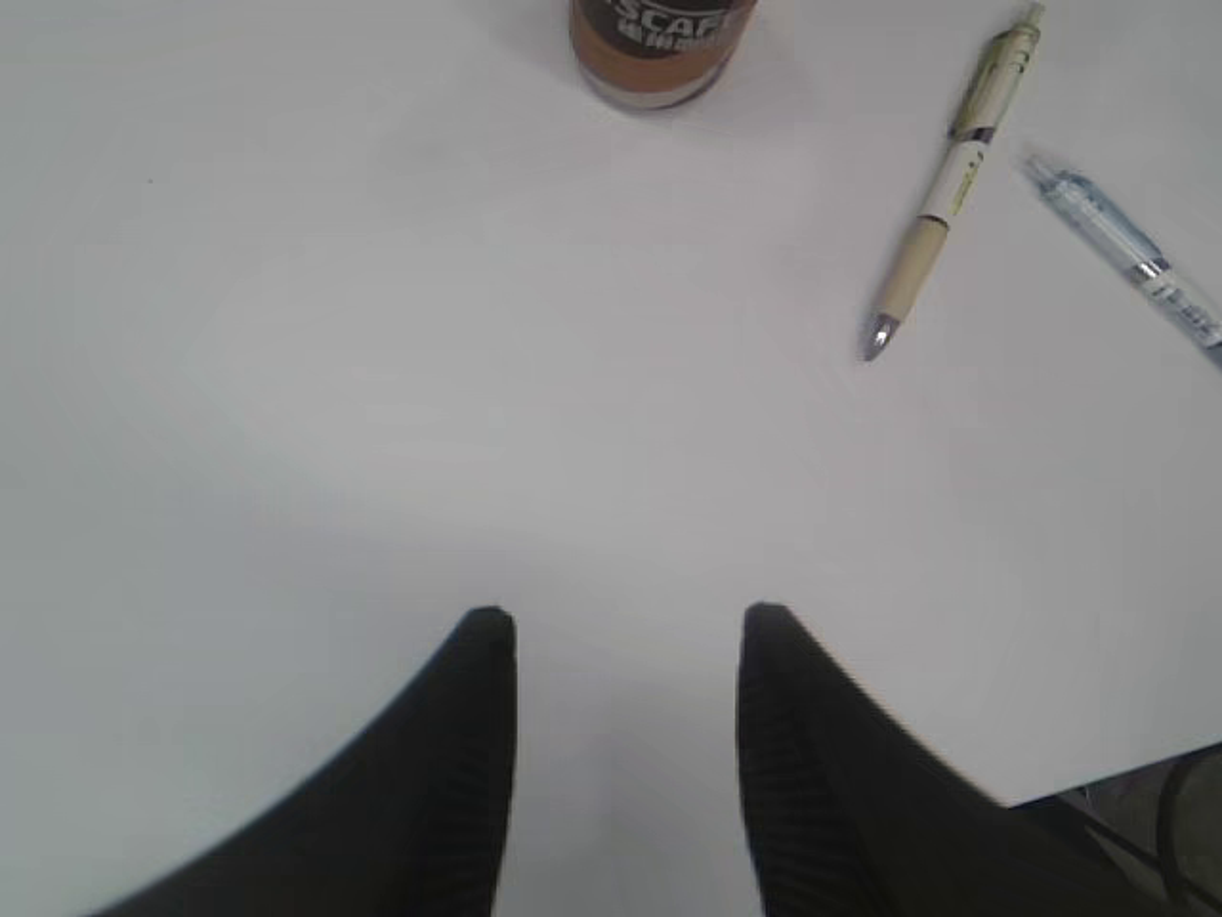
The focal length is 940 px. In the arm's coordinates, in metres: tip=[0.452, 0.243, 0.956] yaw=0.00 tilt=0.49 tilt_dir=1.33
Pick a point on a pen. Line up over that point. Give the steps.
Pen: pixel (1007, 56)
Spot straight below the gripper: (547, 582)
Gap right in the image ≈ 0.160 m
Gap up in the image ≈ 0.188 m
Image right, in the arm's axes = (cos(yaw), sin(yaw)) = (cos(0.00), sin(0.00)) = (1.000, 0.000)
Image up, in the arm's axes = (-sin(yaw), cos(yaw)) = (0.000, 1.000)
Move = gap right · image right + gap up · image up = 0.160 · (1.000, 0.000) + 0.188 · (0.000, 1.000) = (0.160, 0.188) m
Target = tip + move = (0.452, 0.243) + (0.160, 0.188) = (0.612, 0.431) m
Distance to move = √(0.160² + 0.188²) = 0.247 m
Lined up before moving (within 0.02 m)? 0.247 ≥ 0.02, so no
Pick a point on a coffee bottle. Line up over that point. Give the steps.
Coffee bottle: pixel (646, 52)
Spot straight below the gripper: (547, 582)
Gap right in the image ≈ 0.024 m
Gap up in the image ≈ 0.162 m
Image right, in the arm's axes = (cos(yaw), sin(yaw)) = (cos(0.00), sin(0.00)) = (1.000, 0.000)
Image up, in the arm's axes = (-sin(yaw), cos(yaw)) = (0.000, 1.000)
Move = gap right · image right + gap up · image up = 0.024 · (1.000, 0.000) + 0.162 · (0.000, 1.000) = (0.024, 0.162) m
Target = tip + move = (0.452, 0.243) + (0.024, 0.162) = (0.476, 0.405) m
Distance to move = √(0.024² + 0.162²) = 0.164 m
Lined up before moving (within 0.02 m)? 0.164 ≥ 0.02, so no
